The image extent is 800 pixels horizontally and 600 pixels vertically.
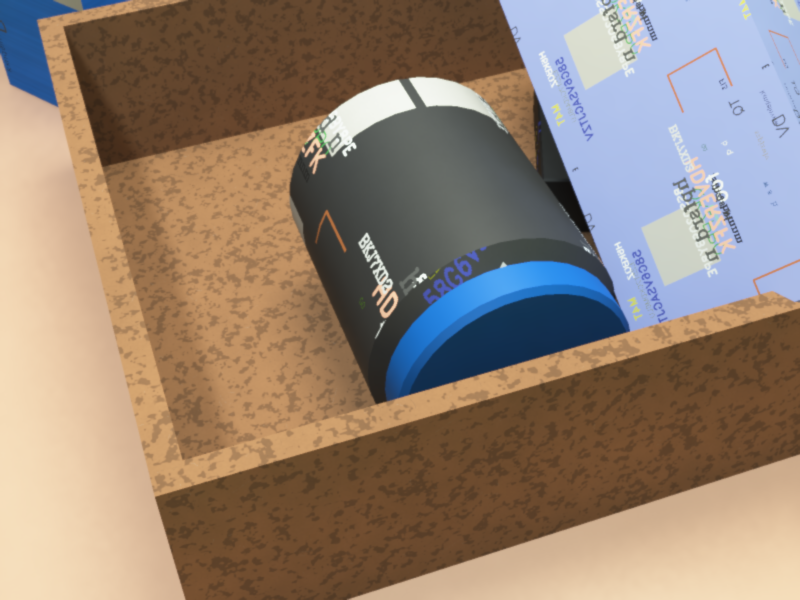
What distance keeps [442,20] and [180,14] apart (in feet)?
0.394

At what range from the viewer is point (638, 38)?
38.9cm

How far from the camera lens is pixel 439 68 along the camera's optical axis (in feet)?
1.879

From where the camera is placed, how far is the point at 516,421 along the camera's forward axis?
1.153ft

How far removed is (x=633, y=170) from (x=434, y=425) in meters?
0.113

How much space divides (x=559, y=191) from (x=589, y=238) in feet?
0.085

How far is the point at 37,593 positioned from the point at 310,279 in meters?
0.162

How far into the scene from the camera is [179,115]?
0.543m

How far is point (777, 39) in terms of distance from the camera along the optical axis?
1.243 feet

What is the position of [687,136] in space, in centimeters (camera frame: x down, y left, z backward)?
(-5.1, -9.0, -38.1)

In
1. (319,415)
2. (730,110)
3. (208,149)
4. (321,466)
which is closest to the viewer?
(321,466)

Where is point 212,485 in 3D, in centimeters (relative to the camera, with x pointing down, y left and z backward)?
(5.0, 5.0, -32.6)

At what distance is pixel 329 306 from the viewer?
1.558ft

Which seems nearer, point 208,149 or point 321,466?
point 321,466

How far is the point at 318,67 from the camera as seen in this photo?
550mm

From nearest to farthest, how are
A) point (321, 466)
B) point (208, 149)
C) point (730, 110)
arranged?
point (321, 466)
point (730, 110)
point (208, 149)

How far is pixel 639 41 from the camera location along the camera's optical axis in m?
0.389

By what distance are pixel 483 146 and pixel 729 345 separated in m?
0.105

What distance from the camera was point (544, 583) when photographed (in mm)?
384

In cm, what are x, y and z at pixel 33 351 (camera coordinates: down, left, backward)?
(2.0, 14.1, -46.8)

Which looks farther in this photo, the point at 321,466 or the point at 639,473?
the point at 639,473

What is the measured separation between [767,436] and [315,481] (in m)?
0.157

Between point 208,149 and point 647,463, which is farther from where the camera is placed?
point 208,149
